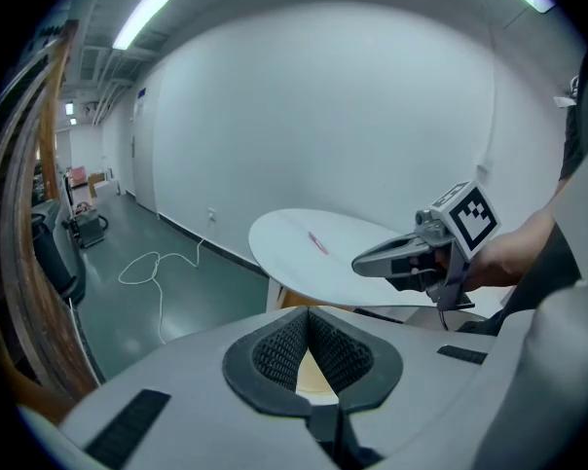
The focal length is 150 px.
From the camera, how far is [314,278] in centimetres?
32.6

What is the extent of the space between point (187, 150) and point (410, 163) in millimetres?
1695

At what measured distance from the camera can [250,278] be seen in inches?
49.16

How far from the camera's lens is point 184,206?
1.377 m

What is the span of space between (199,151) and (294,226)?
1165mm

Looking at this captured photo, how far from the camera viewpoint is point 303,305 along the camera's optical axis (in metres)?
0.513

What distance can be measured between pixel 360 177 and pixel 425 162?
1.203ft

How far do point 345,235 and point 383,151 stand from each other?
511 mm

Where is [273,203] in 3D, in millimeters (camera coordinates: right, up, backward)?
(-142, 210, -979)

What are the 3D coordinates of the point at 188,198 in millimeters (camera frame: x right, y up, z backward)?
(-1067, 369, -1302)

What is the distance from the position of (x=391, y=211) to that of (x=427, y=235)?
2.295 feet

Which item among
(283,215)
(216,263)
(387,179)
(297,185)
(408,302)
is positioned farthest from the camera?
(216,263)

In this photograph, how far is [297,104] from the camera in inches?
26.46

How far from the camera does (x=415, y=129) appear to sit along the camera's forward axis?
50.8 cm

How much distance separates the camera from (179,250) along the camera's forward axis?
1317 mm

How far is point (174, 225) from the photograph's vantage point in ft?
5.199

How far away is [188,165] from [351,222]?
146.7 centimetres

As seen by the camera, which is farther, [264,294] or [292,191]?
[264,294]

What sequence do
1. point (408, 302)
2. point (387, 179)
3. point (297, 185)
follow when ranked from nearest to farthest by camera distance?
point (408, 302)
point (387, 179)
point (297, 185)

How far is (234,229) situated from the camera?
121.0 centimetres

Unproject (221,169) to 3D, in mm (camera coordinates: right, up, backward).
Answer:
(-561, 499, -1025)

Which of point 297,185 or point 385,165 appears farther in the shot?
point 297,185

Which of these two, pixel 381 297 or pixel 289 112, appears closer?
pixel 381 297
